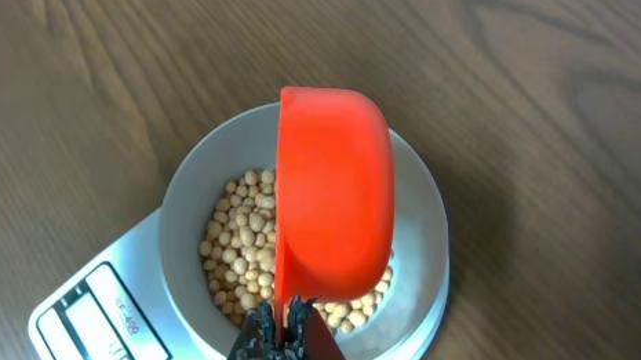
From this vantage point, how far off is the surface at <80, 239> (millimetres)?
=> about 266 millimetres
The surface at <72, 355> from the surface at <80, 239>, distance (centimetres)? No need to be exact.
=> about 7 centimetres
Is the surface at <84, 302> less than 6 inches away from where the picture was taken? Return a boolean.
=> false
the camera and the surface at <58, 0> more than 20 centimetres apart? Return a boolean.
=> true
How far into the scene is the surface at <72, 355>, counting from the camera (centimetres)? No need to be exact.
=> about 23 centimetres
